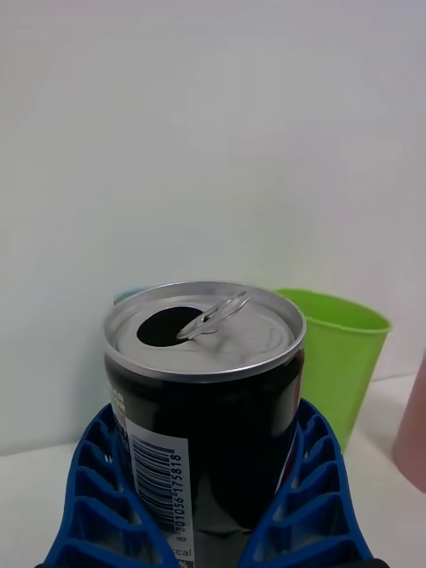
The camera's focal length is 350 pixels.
- Compare the depth of the spot at (254, 139) and the spot at (374, 257). Which is farther?
= spot at (374, 257)
- How much extra distance from the camera does the spot at (398, 32) have compared with the spot at (156, 141) (inches)? Leave out the unit.
= 4.5
- Tell me the distance from the viewpoint to the spot at (321, 343). Give it in inches. Leave out the unit.
= 16.1
- Depth estimate for the spot at (201, 3), please. Give it in inches. Leave out the unit.
= 14.7
- What distance separates the spot at (398, 32) from the spot at (254, 139) (inches)? Leave out the unit.
= 11.5
- What is the distance between the camera and the spot at (105, 288) (inches)? Leave out the unit.
= 16.4
